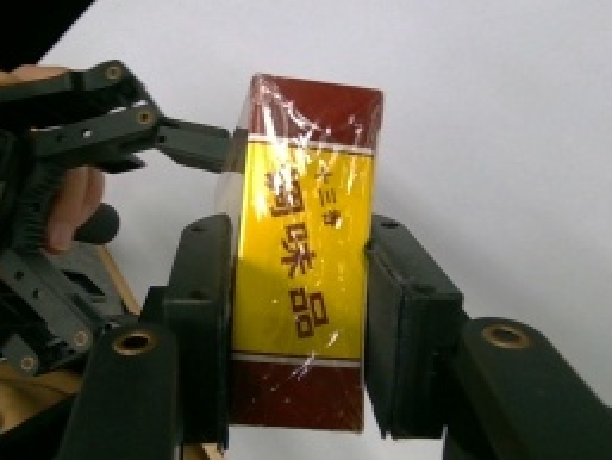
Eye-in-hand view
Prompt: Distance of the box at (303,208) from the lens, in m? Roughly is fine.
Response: 0.09 m

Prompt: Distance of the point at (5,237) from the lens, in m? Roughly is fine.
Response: 0.18 m

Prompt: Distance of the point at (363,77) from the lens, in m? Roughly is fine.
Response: 0.33 m

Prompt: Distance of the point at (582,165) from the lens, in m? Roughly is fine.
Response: 0.27 m

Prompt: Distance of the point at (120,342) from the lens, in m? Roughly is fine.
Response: 0.07 m

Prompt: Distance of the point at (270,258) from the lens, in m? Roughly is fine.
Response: 0.09 m

